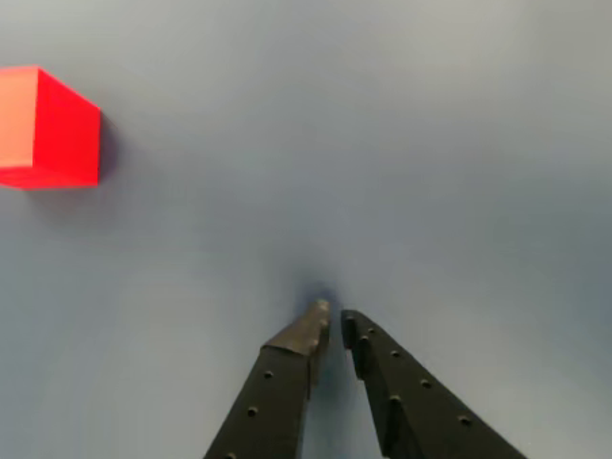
viewer distance to the cube at (15, 127) (centimeters):
10
Distance (the cube at (15, 127), pixel (389, 291)) (centimeters):
15
pixel (344, 136) to pixel (249, 275) dist (centimeters):
7
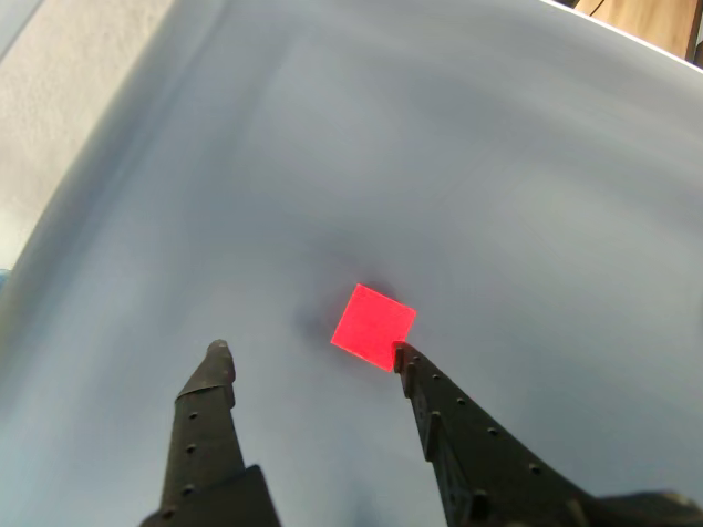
viewer distance to pixel (611, 455) (centimeters):
16
Distance (pixel (94, 429), pixel (611, 455)) (centimeters):
30
pixel (388, 265) to pixel (488, 267) dist (centimeters):
6
